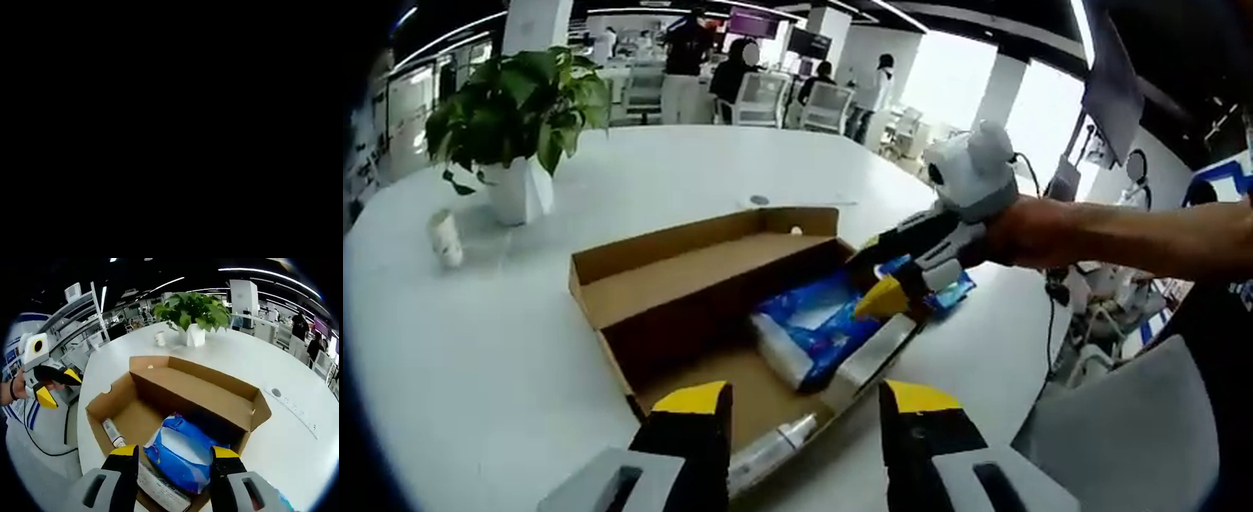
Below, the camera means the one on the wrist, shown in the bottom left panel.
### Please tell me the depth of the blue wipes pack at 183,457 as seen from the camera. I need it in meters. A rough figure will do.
0.14 meters

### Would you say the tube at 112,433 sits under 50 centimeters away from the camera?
Yes

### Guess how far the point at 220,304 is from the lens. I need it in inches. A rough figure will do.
14 inches

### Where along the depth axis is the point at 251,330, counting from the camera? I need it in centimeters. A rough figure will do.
282 centimeters

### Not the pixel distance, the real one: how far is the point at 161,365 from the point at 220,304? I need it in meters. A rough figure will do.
0.40 meters

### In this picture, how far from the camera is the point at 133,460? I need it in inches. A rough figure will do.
3 inches

